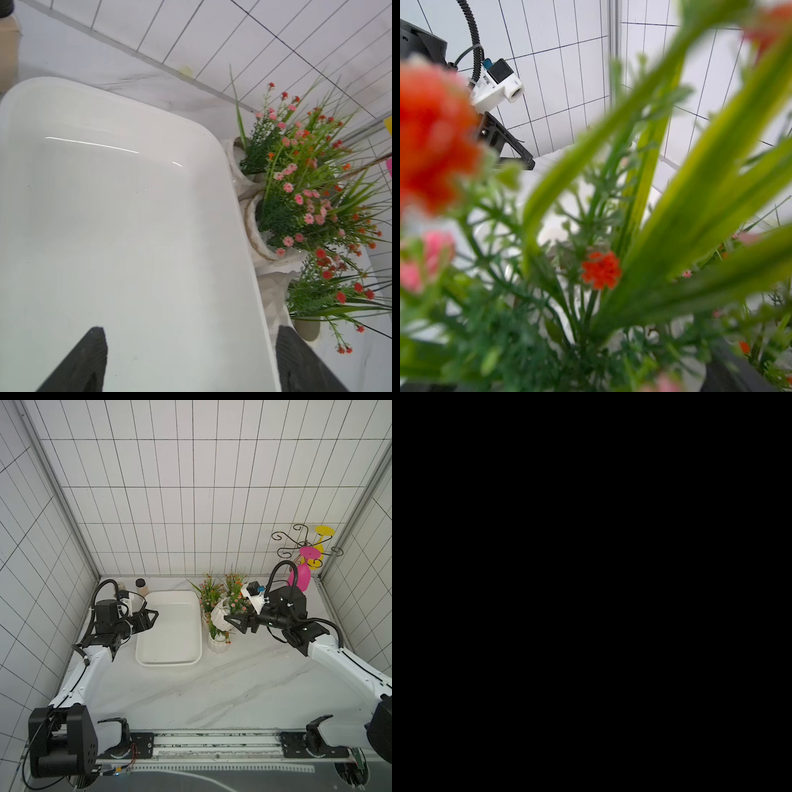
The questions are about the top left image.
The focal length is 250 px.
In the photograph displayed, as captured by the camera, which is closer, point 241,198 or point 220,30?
point 241,198

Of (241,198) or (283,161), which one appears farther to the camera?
(241,198)

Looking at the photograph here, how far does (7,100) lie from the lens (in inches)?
7.30

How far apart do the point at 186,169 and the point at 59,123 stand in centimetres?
17.1

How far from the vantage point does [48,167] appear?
0.25 m

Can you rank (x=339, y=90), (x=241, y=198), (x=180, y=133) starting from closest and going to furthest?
1. (x=180, y=133)
2. (x=241, y=198)
3. (x=339, y=90)

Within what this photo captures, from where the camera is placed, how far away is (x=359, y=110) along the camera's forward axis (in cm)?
71.5

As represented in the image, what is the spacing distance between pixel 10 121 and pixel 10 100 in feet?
0.05

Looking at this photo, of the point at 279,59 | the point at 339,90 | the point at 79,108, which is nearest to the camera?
the point at 79,108

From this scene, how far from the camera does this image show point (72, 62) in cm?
31.8

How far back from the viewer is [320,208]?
0.28 metres

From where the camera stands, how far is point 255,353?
0.27 metres

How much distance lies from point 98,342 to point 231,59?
0.51 m

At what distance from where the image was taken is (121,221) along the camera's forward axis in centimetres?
28.1

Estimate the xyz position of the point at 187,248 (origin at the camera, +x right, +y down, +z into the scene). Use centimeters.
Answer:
(-1.1, 6.4, 32.6)

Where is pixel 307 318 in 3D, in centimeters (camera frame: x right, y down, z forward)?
(12.9, 13.4, 29.6)

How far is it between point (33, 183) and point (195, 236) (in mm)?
197

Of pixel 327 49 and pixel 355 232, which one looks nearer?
pixel 355 232

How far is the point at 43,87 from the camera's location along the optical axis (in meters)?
0.21

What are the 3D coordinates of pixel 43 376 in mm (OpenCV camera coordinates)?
(-123, 136, 194)

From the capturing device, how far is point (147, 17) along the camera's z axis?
15.19 inches

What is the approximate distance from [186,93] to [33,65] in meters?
0.24

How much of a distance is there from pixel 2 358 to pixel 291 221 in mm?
284
